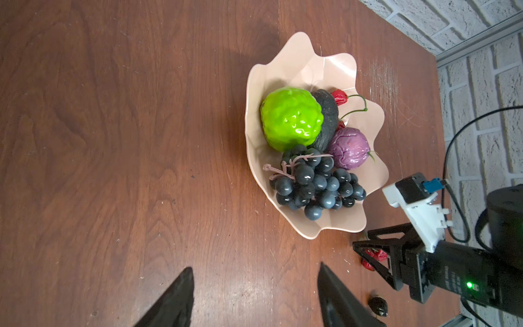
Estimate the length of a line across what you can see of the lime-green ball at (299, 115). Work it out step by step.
True size ≈ 7.3 cm
Opposite edges: (262, 124), (321, 110)
Apparent size = √((321 - 262)² + (124 - 110)²) = 61 px
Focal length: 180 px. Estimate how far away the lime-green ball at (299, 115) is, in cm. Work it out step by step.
Distance = focal length · true size / apparent size = 180 · 7.3 / 61 = 21.5 cm
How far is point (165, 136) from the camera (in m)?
0.219
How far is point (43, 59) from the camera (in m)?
0.180
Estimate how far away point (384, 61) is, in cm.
45.8
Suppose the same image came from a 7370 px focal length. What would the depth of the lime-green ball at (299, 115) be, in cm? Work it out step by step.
Distance = focal length · true size / apparent size = 7370 · 7.3 / 61 = 882.0 cm
